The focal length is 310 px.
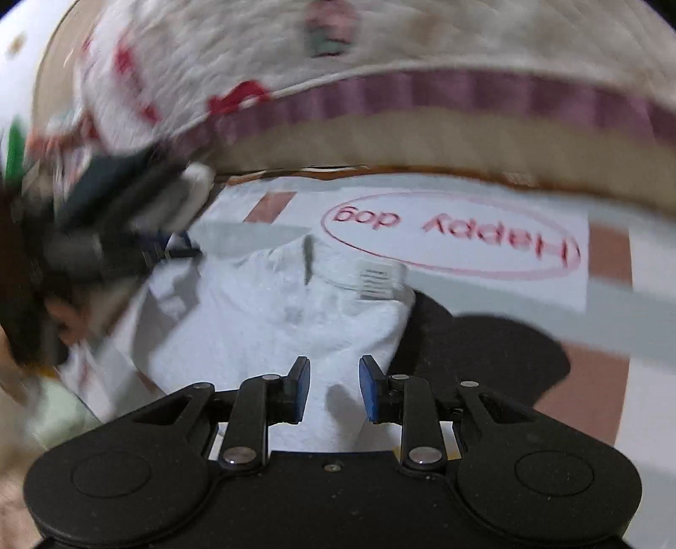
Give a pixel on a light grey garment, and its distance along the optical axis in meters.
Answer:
[287,321], 0.237 meters

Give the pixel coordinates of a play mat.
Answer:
(604, 304)

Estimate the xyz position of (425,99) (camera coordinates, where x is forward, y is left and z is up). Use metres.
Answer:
(0.262, -0.092, 0.190)

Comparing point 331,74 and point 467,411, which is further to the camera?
point 331,74

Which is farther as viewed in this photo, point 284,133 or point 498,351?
point 284,133

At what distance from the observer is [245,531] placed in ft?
0.12

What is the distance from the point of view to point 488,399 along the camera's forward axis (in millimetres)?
79

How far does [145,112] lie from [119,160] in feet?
0.61

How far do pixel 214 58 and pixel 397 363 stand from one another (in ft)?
1.45

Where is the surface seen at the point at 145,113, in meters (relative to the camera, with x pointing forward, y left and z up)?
(0.529, 0.420, 0.397)

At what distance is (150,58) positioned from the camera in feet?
1.20

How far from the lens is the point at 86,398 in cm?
37.3

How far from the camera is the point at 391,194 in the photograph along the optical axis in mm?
341

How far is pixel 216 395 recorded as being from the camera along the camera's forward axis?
3.40 inches

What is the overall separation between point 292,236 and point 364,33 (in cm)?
24.6

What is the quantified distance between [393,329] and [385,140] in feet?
0.82

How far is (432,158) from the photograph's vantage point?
0.33 meters

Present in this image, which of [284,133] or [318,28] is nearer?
[318,28]

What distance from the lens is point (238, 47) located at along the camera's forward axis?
30.4 centimetres
